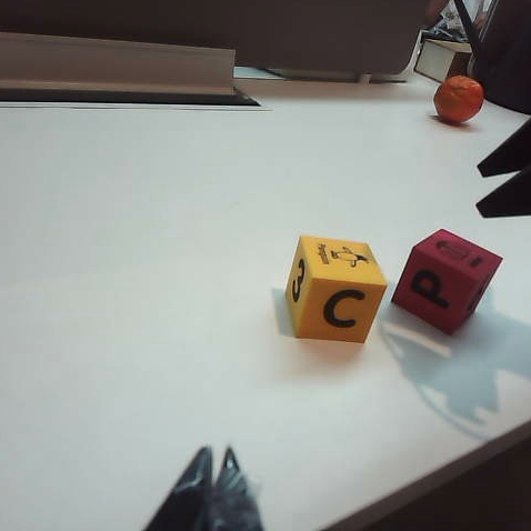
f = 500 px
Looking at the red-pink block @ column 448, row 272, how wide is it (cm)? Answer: Just about 5.6 cm.
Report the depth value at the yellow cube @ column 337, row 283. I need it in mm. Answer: About 316 mm from the camera.
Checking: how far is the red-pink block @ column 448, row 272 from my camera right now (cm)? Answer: The camera is 35.4 cm from the red-pink block @ column 448, row 272.
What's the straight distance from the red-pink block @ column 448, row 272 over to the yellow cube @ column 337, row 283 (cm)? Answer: Best guess: 9.2 cm.
